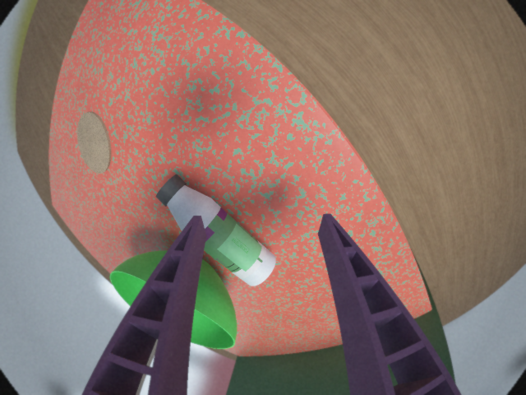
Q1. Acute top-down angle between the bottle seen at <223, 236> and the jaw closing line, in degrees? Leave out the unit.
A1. 45

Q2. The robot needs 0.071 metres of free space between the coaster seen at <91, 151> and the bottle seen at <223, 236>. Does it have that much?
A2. yes

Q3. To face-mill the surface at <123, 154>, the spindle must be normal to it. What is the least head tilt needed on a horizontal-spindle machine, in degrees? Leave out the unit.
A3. 90

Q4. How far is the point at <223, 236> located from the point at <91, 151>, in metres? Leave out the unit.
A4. 0.225

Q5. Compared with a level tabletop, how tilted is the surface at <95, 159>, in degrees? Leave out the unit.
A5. 0

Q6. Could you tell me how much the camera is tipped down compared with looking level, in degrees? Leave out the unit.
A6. 58

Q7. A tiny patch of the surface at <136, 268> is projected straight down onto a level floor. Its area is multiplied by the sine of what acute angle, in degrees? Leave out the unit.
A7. 6

